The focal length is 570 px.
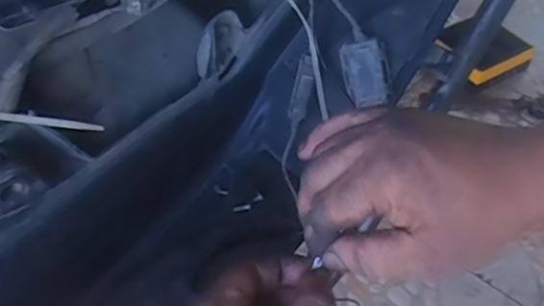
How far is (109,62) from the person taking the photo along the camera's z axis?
42.1 centimetres

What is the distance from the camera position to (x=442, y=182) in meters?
0.270

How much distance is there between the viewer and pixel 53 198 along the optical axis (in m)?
0.362

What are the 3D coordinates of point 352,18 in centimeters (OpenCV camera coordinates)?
(7.2, -12.1, 51.9)

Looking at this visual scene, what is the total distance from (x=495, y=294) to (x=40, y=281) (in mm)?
625

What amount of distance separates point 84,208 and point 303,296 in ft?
0.581

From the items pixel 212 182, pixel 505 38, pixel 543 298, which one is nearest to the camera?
pixel 212 182

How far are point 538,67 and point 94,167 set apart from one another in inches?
39.27

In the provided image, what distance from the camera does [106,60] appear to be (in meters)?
0.419

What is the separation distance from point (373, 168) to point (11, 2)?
0.690 feet

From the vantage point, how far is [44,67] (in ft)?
1.238

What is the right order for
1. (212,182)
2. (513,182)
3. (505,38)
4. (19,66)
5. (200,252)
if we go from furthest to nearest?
(505,38) > (212,182) > (200,252) > (19,66) > (513,182)

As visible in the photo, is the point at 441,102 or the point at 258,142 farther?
the point at 258,142

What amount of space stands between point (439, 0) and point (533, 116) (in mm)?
579

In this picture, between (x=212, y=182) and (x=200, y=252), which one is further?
(x=212, y=182)

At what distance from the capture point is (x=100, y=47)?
1.359ft

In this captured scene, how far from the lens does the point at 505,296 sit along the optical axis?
781 millimetres

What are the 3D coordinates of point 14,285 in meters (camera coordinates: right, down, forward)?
(-0.152, 0.078, 0.340)

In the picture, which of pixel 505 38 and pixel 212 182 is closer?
pixel 212 182

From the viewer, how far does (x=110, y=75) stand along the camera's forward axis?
42.0 centimetres

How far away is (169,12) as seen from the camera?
48.6 centimetres

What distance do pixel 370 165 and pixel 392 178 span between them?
0.013 meters

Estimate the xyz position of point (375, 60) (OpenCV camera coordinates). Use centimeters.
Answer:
(9.4, -8.4, 52.1)
